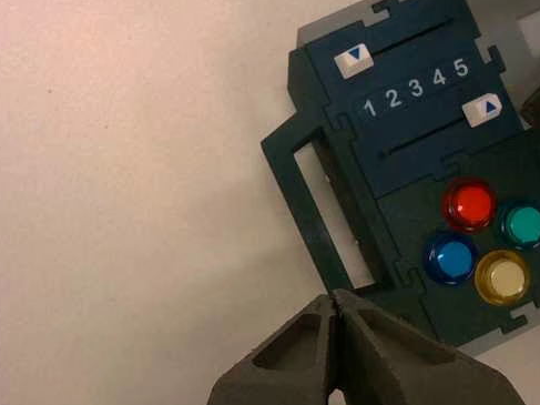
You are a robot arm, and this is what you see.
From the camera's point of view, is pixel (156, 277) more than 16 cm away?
Yep.
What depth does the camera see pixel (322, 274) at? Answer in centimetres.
Roughly 27.7 cm from the viewpoint.
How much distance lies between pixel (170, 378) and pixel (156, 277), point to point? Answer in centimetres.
7.7 cm or so.
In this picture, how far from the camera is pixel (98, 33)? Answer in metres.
0.375 m or so.
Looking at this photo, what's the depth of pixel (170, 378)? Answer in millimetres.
Approximately 362 mm.
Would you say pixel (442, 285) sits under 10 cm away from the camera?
Nope.
